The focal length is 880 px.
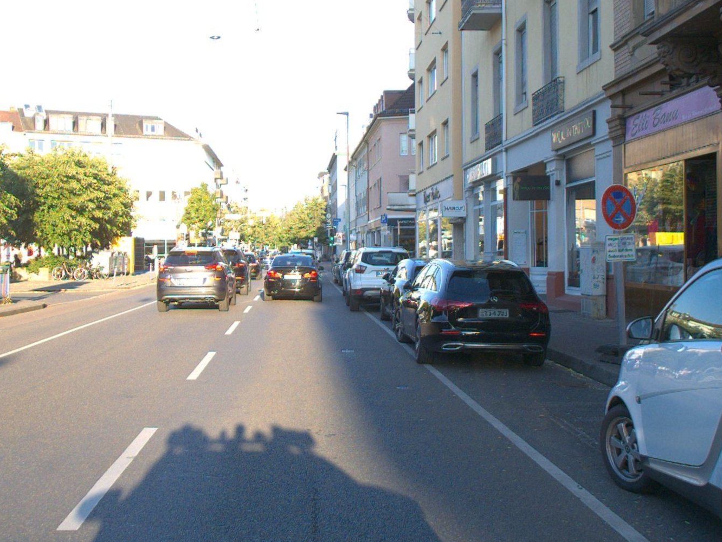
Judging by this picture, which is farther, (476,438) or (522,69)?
(522,69)

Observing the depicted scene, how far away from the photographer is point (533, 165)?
26264 millimetres

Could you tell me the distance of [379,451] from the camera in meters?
6.93

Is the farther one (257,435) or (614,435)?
(257,435)

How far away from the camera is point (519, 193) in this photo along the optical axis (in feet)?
73.2

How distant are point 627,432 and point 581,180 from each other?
50.3ft

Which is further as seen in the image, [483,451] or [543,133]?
[543,133]

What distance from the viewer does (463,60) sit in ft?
110

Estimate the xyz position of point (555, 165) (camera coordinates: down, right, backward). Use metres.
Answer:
(-2.49, 4.83, -21.96)

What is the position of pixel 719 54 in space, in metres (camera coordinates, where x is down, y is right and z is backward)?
(-2.99, 5.19, -12.90)

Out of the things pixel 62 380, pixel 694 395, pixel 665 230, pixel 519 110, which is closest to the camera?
pixel 694 395

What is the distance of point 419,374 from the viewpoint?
1157 centimetres

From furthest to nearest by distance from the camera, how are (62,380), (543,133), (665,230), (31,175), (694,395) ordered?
(31,175) > (543,133) > (665,230) > (62,380) > (694,395)

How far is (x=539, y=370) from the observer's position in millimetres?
12074

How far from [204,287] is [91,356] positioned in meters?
9.35

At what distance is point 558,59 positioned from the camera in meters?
21.7

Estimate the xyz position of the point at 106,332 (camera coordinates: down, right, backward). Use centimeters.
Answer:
(117, -506, -1719)

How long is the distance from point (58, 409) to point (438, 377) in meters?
4.80

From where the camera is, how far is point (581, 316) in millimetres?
18937

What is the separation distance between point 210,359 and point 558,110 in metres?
12.0

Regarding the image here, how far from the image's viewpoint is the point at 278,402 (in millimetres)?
9184

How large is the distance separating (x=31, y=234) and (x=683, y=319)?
45.7m

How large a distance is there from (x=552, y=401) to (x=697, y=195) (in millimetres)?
9894
